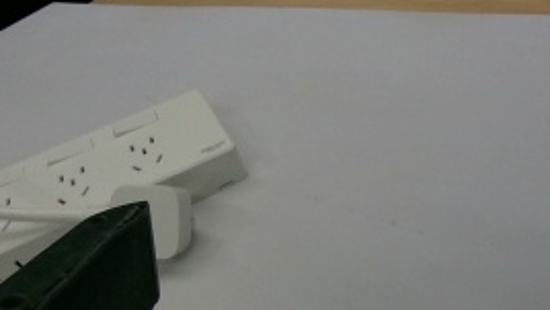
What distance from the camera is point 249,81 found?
369 millimetres

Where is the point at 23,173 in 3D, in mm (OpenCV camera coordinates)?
(-155, 12, 294)

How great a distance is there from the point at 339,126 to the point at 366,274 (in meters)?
0.12

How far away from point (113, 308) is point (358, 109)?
0.24 m

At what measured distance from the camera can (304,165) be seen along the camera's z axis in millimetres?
268

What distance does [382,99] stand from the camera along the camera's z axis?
301 millimetres

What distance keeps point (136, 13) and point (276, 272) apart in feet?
1.51

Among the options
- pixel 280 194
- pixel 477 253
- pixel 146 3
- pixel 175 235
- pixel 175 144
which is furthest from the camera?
pixel 146 3

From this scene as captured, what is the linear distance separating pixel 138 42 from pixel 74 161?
0.786 feet

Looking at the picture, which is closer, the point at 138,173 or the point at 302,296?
the point at 302,296

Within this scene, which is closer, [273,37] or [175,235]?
[175,235]

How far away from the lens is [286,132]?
11.81 inches

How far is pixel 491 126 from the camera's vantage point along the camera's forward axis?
0.826 feet

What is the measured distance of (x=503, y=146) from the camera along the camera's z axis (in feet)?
0.78

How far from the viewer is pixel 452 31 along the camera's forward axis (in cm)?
35.0

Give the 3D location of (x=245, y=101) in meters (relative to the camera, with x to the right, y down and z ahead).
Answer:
(-0.021, -0.040, 0.345)

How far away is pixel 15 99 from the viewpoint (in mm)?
458

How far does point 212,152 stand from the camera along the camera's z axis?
0.26 meters

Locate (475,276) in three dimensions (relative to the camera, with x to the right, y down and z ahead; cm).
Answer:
(8.6, 5.2, 18.1)

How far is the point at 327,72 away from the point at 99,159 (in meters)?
0.17

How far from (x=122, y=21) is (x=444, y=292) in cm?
51.0

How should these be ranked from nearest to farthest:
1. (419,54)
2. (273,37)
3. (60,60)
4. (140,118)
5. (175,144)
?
1. (175,144)
2. (140,118)
3. (419,54)
4. (273,37)
5. (60,60)
